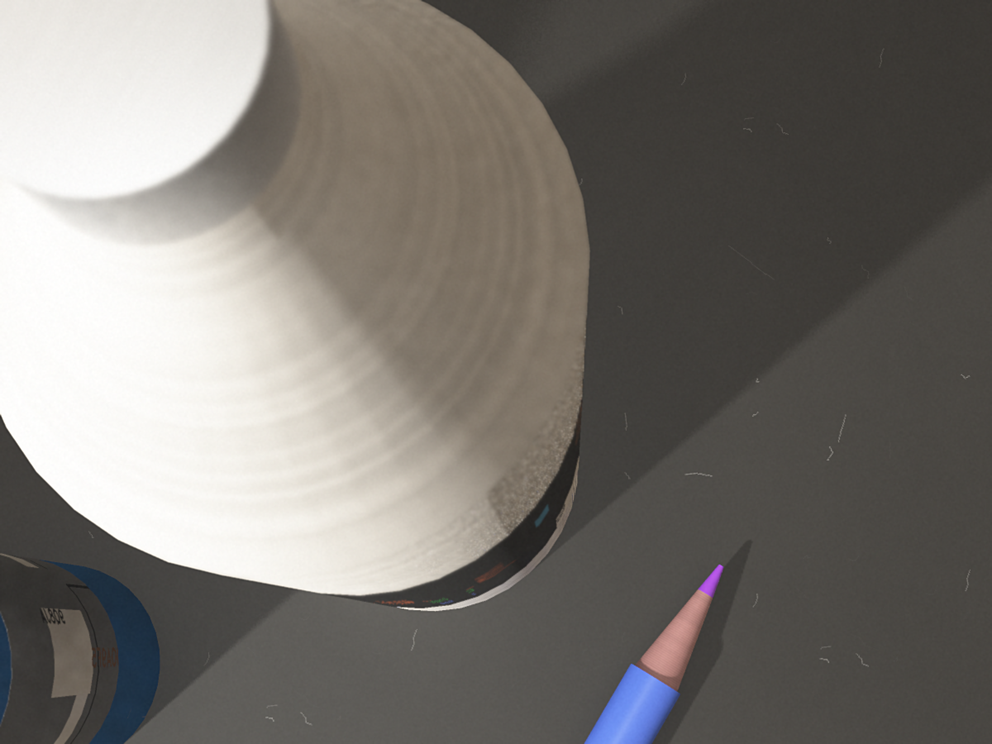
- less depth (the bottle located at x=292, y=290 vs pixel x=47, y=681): the bottle located at x=292, y=290
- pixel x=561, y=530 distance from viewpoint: 42.0 centimeters
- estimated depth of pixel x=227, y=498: 17.9 centimeters
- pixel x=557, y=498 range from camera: 31.5 centimeters
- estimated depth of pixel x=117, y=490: 18.5 centimeters
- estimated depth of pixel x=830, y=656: 41.4 centimeters
